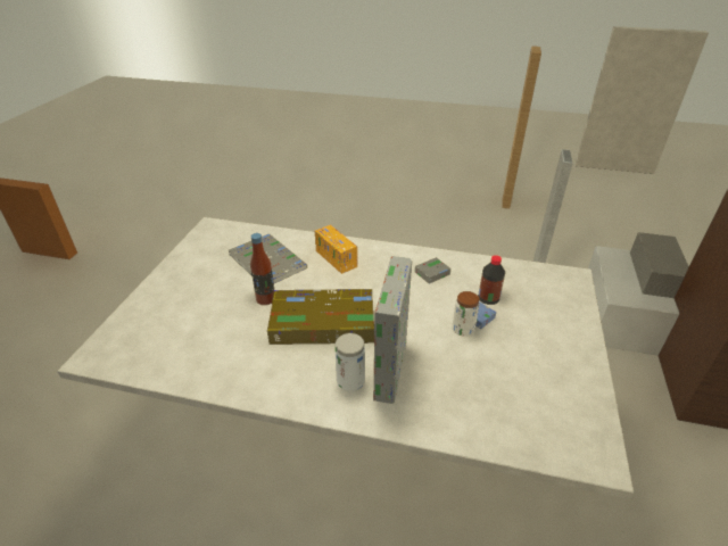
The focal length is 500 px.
> How much distance separates the camera from the surface at x=345, y=266?
Approx. 1.62 m.
> Which one's nearer, the bottle seen at x=262, y=272 or the jar seen at x=349, y=362?
The jar.
> If I'm looking through this camera, how far away is the box seen at x=391, y=329?
Approx. 1.07 m.
> I need to know which of the surface at x=272, y=339 and the surface at x=447, y=279 is farther from the camera.
The surface at x=447, y=279.
> How much distance separates the camera from the surface at x=435, y=317?
Approx. 1.46 m.
> How do the surface at x=423, y=516 and the surface at x=261, y=274 compare, which is closer to the camera?
The surface at x=261, y=274.
